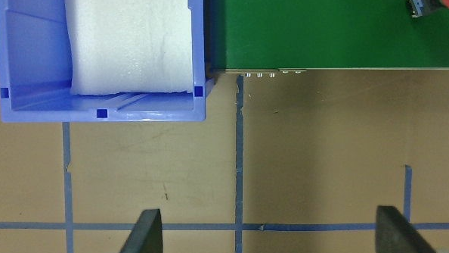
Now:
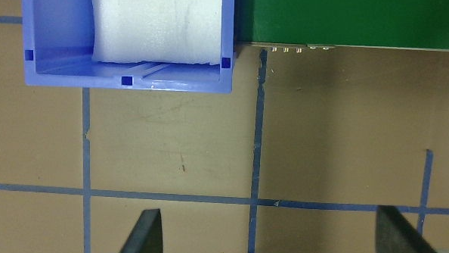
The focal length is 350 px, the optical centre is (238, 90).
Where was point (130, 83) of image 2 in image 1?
[105, 116]
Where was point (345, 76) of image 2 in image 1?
[320, 97]
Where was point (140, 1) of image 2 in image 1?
[117, 35]
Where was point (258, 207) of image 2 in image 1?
[243, 232]
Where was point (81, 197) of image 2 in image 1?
[63, 231]
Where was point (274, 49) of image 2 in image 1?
[248, 75]
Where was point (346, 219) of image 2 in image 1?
[331, 239]
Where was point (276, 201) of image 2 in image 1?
[261, 225]
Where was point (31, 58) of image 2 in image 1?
[6, 96]
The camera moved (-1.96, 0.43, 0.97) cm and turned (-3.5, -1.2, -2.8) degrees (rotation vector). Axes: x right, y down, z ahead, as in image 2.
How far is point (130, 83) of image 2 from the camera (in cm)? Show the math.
In image 1: (105, 116)
Lens distortion: small
Without the rotation = (105, 116) rotated by (3.5, 1.2, 2.8) degrees = (113, 88)
Parallax in x = 113 − 130 = -17 px
Pixels from centre = 113 − 238 = -125 px
Depth = (focal length × move right − pixels from centre × move ahead) ÷ parallax = (350 × (-1.96) − (-125) × 0.97) ÷ (-17) = (-686 − (-121.25)) ÷ (-17) = -564.75 ÷ (-17) = 33.2 cm
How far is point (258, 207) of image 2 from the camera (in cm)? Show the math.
In image 1: (243, 232)
Lens distortion: small
Without the rotation = (243, 232) rotated by (3.5, 1.2, 2.8) degrees = (244, 208)
Parallax in x = 244 − 258 = -14 px
Pixels from centre = 244 − 238 = 6 px
Depth = (focal length × move right − pixels from centre × move ahead) ÷ parallax = (350 × (-1.96) − 6 × 0.97) ÷ (-14) = (-686 − 5.82) ÷ (-14) = -691.82 ÷ (-14) = 49.4 cm
